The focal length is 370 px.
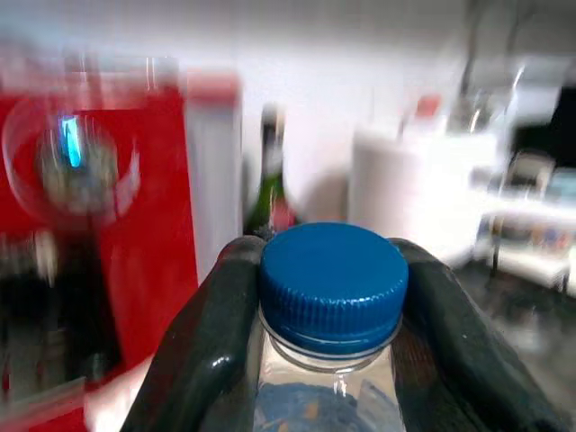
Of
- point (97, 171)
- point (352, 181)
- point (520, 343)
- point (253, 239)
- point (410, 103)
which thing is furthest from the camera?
point (410, 103)

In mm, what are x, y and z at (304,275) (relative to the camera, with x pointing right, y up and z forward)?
(3, -12, 70)

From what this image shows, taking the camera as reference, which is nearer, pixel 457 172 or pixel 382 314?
pixel 382 314

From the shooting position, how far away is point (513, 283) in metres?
0.51

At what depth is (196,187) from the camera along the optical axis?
28.5 centimetres

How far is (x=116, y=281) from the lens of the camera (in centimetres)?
26.9

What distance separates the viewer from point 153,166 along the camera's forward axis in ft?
0.84

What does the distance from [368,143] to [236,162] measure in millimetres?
231

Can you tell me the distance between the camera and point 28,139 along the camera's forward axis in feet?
0.70

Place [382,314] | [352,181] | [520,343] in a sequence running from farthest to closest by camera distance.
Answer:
1. [352,181]
2. [520,343]
3. [382,314]

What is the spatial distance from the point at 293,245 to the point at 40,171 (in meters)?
0.21

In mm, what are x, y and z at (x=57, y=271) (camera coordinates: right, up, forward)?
(-161, -39, 252)

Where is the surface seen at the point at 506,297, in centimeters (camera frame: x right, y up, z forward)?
(28.1, -10.8, 47.7)

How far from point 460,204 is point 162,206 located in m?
0.36

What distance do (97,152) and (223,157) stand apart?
96mm

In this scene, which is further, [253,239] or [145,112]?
[145,112]

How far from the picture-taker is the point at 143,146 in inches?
9.88

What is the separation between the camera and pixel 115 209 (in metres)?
0.25

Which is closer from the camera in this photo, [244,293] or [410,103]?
[244,293]

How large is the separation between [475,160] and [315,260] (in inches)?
17.02

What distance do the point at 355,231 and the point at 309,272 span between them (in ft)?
0.07

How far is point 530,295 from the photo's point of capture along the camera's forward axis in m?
0.48

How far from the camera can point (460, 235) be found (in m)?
0.47
